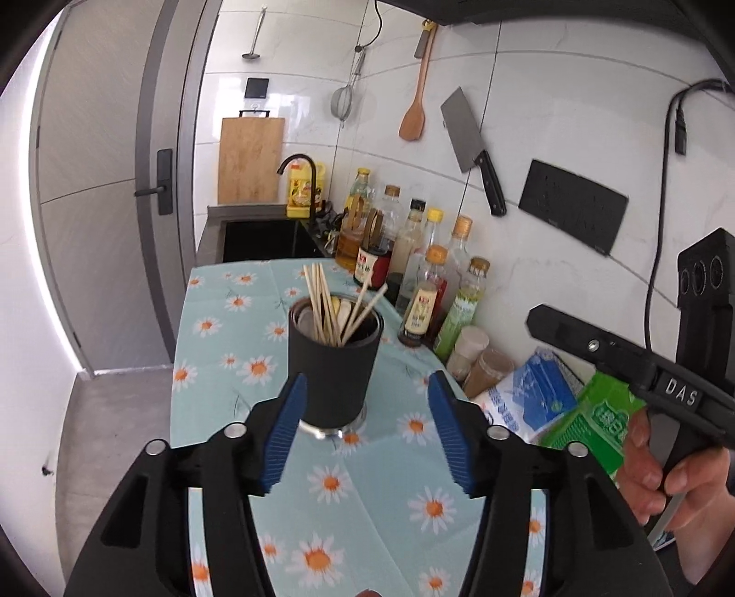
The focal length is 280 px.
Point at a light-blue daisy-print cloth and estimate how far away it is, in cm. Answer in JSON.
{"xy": [368, 509], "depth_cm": 27.8}
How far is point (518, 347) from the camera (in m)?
0.436
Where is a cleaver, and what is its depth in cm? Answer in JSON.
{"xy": [463, 129], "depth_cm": 45.9}
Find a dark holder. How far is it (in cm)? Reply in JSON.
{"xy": [338, 374], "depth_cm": 29.6}
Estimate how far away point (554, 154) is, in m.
0.318
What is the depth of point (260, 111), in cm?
86.1
